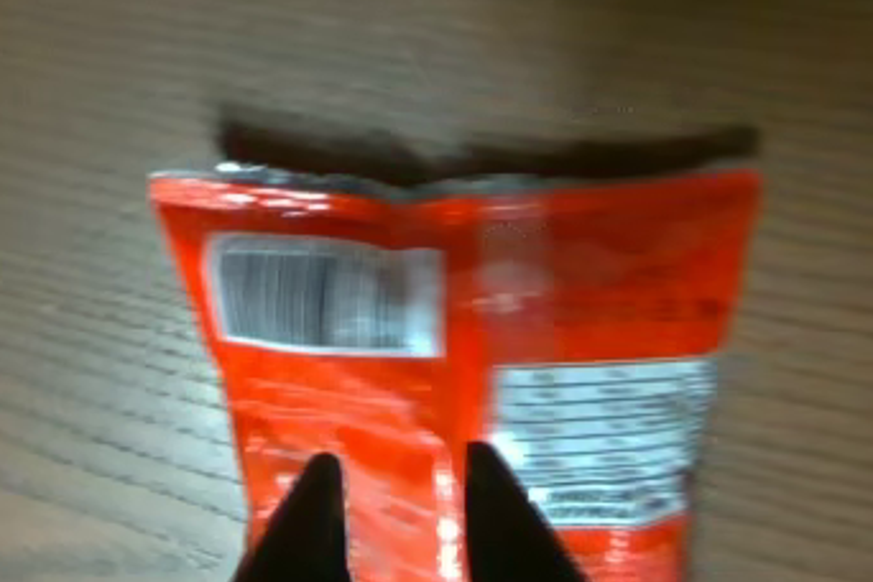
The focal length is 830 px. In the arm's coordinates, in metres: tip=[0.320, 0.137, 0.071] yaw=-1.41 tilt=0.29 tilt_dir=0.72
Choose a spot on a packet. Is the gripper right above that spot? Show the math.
Packet: at (496, 310)
Where the gripper would land: (439, 328)
Offset right in the picture ≈ 0.011 m
Offset up in the picture ≈ 0.004 m
Picture right, in the arm's axes = (cos(yaw), sin(yaw)) = (cos(-1.41), sin(-1.41)) = (0.160, -0.987)
Picture up, in the arm's axes = (-sin(yaw), cos(yaw)) = (0.987, 0.160)
Move = offset right × picture right + offset up × picture up = 0.011 × (0.160, -0.987) + 0.004 × (0.987, 0.160) = (0.006, -0.010) m
New position = tip + move = (0.320, 0.137) + (0.006, -0.010) = (0.326, 0.127) m
Distance to move = √(0.006² + (-0.010)²) = 0.012 m
Lined up (within 0.02 m)? 0.012 < 0.02, so yes
